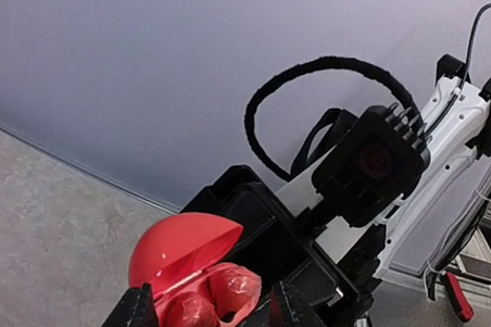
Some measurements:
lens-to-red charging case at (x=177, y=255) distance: 4.0 inches.
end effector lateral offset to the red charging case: 0.4 inches to the left.
